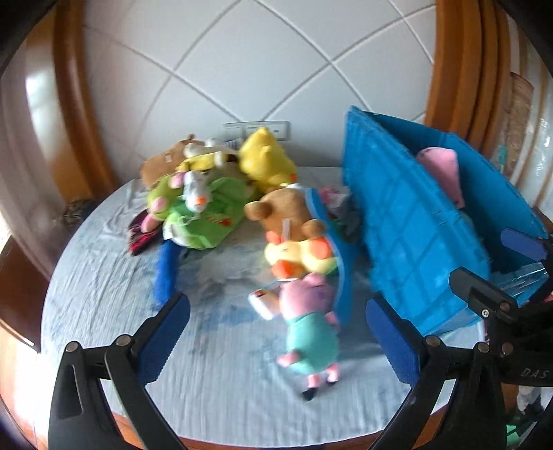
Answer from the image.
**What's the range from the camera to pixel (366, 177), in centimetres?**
40.4 cm, roughly.

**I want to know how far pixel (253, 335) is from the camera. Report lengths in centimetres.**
It's 38.2 cm away.

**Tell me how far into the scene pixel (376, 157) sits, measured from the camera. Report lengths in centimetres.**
Somewhere near 34.8 cm.

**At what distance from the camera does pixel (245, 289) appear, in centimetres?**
Close to 45.6 cm.

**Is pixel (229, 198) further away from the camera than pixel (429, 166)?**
Yes.

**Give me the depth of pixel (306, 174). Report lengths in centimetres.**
Somewhere near 79.0 cm.

